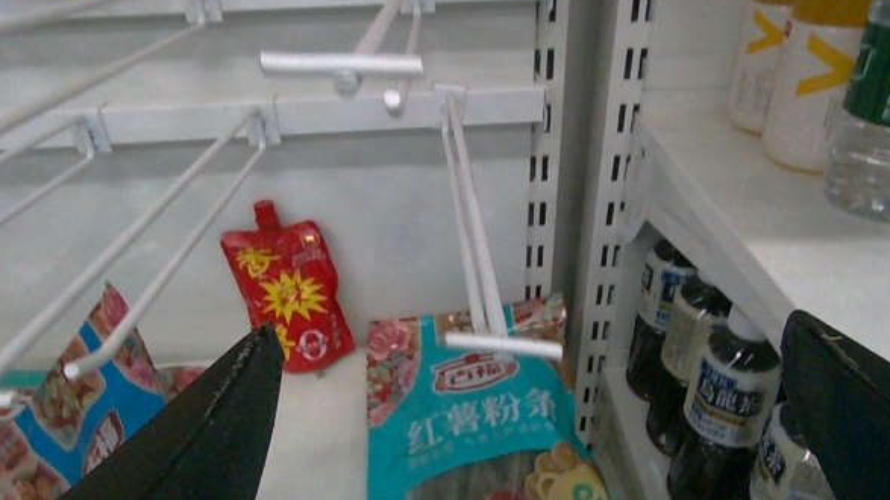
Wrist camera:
[request] which way in the cam pic up or down so the jaws face the teal noodle packet at pixel (484,476)
[reply] down
[request] Along the tool's pointing axis, how far past the tip is the teal noodle packet at pixel (484,476) (cm)? Round it.
[reply] around 21cm
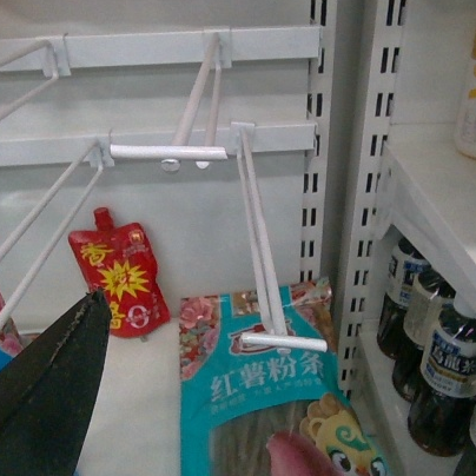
[request] which way in the cam pic up or down so the jaws face the teal noodle packet at pixel (266,411)
[reply] down
[request] Along the tool's pointing axis, how far past the tip is the teal noodle packet at pixel (266,411) (cm)? Round it.
[reply] around 23cm
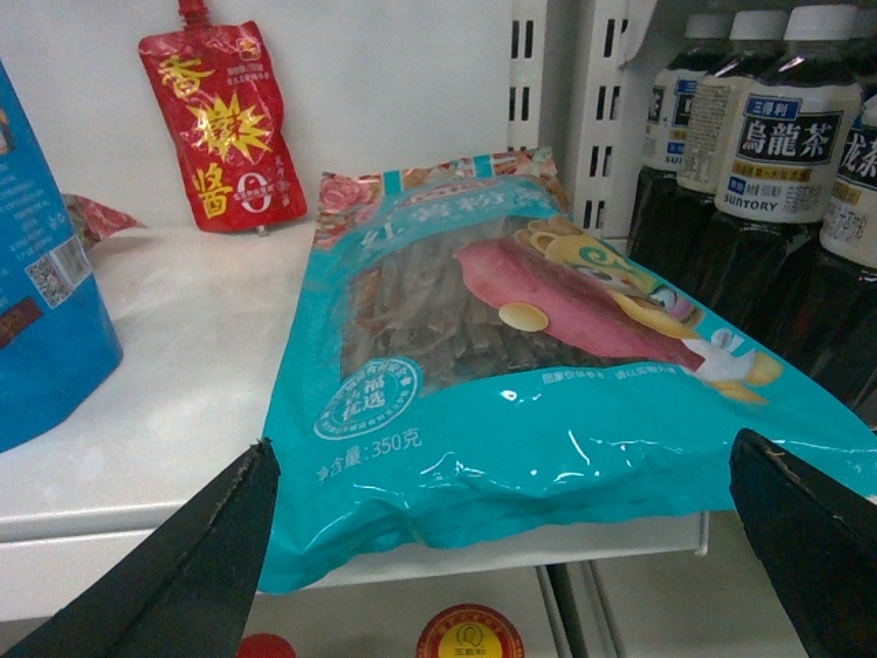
[request] Along the tool's pointing axis, how far past the tip is the teal noodle packet at pixel (491,380) (cm)? Round it.
[reply] around 8cm
